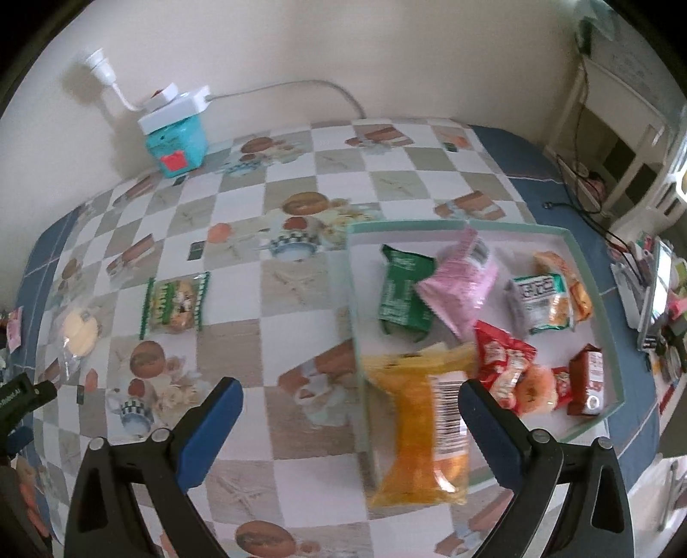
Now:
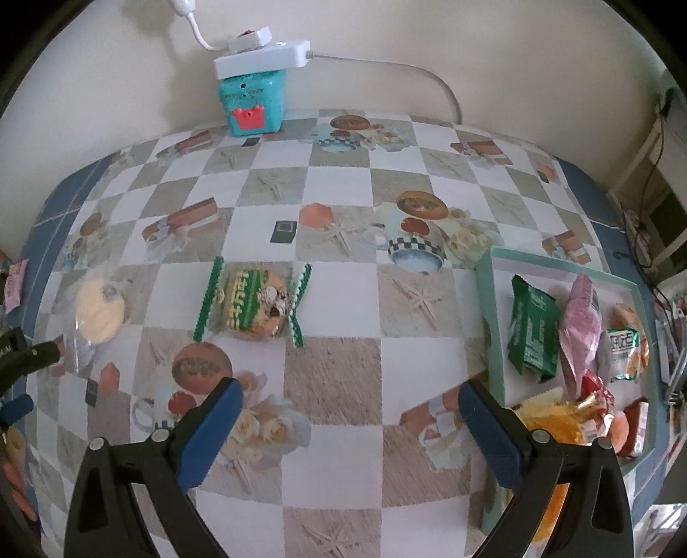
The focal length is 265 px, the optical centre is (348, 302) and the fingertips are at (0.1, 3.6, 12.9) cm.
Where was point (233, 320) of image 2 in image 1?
[158, 320]
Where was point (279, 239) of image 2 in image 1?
[193, 257]
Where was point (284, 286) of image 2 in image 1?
[189, 290]
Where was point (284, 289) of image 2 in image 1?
[189, 292]
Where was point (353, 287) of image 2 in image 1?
[241, 282]
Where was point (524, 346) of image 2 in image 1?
[383, 307]
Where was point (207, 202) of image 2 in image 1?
[147, 238]
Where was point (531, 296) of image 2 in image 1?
[396, 260]
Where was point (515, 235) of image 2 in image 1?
[400, 208]
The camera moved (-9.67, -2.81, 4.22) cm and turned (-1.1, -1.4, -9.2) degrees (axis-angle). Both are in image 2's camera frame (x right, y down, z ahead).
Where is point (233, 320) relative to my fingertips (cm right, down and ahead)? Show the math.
Match in image 1: (158, 320)
Lens distortion: too large to triangulate
Estimated depth: about 16.4 cm
Right of the camera: about -7.6 cm
Down from the camera: about 1.2 cm
From the fingertips = (right, down, depth) - fingertips = (-7.6, 1.2, 16.4) - (0.1, 3.6, 12.9) = (-7.7, -2.4, 3.5) cm
If I closed now, would that point be between the fingertips? no
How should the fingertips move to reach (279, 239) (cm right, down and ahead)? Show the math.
Match in image 1: (193, 257)
Lens distortion: too large to triangulate
Estimated depth: about 21.6 cm
Right of the camera: about -5.9 cm
Down from the camera: about -5.4 cm
From the fingertips = (right, down, depth) - fingertips = (-5.9, -5.4, 21.6) - (0.1, 3.6, 12.9) = (-6.0, -9.0, 8.7) cm
If I closed now, would that point be between the fingertips? no
